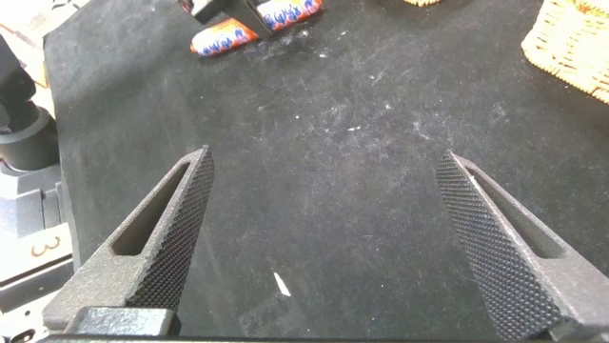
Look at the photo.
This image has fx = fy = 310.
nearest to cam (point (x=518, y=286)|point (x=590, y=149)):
Point (x=518, y=286)
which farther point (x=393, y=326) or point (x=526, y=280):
Point (x=393, y=326)
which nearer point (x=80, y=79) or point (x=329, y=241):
Point (x=329, y=241)
